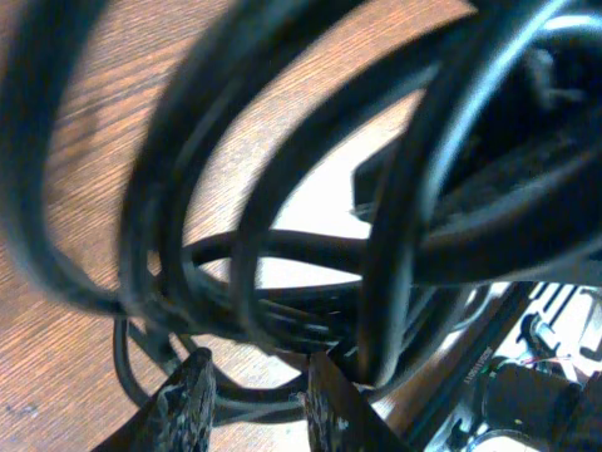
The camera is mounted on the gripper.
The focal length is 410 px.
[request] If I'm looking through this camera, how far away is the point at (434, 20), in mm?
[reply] Roughly 382mm from the viewpoint.
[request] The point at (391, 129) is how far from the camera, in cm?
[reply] It's roughly 35.3cm from the lens.
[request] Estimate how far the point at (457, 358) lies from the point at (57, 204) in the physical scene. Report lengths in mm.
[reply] My estimate is 360mm.
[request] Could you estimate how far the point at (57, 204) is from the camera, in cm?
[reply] I'd say 21.5cm.
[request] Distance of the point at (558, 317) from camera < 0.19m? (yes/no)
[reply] no
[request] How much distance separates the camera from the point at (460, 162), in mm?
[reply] Estimated at 76mm.
